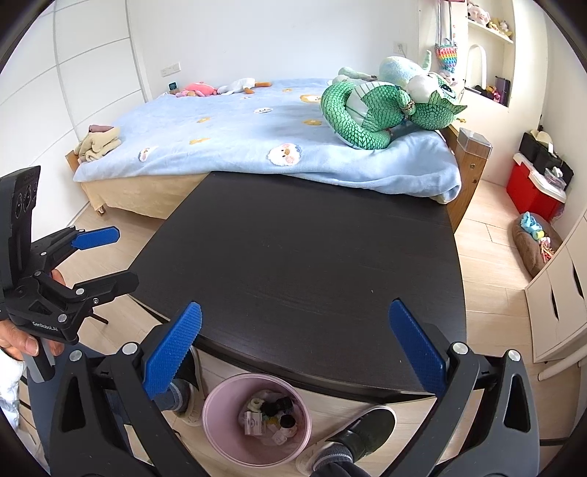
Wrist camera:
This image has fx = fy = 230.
> depth of pixel (380, 122)
47.9 cm
> Is it pixel (327, 323) or pixel (391, 171) that's farther from the camera?
Pixel (391, 171)
> Camera distance of pixel (184, 213)?
45.7 cm
> Say how far pixel (449, 316) is from pixel (327, 323).
18.2 cm
